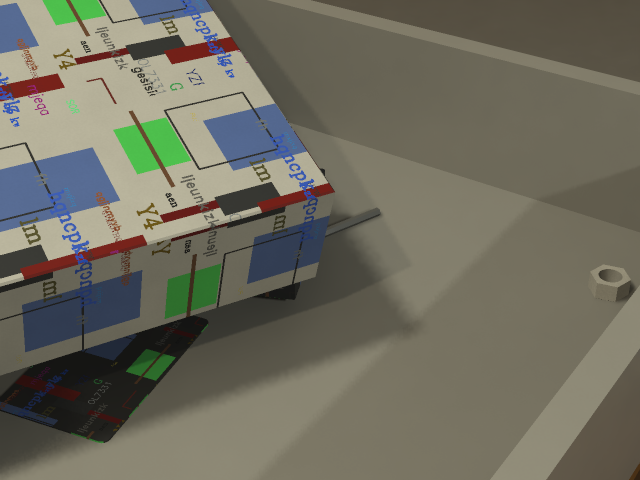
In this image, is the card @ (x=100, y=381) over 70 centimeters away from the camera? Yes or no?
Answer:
no
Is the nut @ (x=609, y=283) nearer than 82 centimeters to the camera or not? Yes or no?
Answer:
yes
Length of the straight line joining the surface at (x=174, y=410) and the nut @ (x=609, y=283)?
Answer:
~20.4 centimeters
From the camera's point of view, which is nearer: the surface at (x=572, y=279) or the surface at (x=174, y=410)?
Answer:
the surface at (x=174, y=410)
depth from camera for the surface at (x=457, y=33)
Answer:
~242.5 centimeters
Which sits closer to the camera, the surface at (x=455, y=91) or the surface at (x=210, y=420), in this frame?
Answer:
the surface at (x=210, y=420)
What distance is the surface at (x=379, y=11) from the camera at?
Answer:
~252.8 centimeters
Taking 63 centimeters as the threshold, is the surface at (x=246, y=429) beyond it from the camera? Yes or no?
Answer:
no
